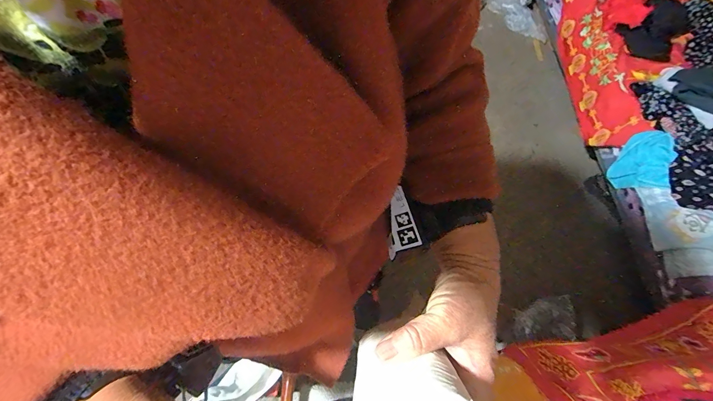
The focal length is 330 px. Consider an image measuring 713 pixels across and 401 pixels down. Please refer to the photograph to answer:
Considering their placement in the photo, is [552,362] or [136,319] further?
[552,362]

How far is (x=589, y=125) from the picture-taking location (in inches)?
48.10

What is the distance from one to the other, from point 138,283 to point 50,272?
2.6cm

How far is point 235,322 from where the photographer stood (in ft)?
0.493

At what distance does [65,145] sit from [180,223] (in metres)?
0.039

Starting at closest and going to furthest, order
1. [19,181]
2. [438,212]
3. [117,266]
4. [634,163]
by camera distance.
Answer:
[19,181] < [117,266] < [438,212] < [634,163]

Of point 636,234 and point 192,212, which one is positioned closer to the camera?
point 192,212

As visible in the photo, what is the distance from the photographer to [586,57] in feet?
4.001

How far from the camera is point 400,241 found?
0.284 m

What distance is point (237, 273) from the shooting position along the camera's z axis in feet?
0.461

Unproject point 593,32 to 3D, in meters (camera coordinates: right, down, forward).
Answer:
(0.884, -0.623, 1.224)

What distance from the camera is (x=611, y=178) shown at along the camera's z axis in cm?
111.9

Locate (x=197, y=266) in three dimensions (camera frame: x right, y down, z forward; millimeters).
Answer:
(-62, 26, 131)

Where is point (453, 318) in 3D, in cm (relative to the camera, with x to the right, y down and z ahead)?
(6.8, 8.3, 23.4)

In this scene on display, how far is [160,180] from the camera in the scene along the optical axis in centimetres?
11.4

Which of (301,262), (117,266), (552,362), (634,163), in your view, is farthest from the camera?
(634,163)

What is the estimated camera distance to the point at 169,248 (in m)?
0.123

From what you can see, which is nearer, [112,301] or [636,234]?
[112,301]

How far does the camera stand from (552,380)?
640mm

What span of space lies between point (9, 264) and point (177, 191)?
0.058 meters

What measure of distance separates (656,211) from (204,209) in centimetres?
128.9

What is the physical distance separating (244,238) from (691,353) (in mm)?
994

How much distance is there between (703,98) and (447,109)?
1.164 metres
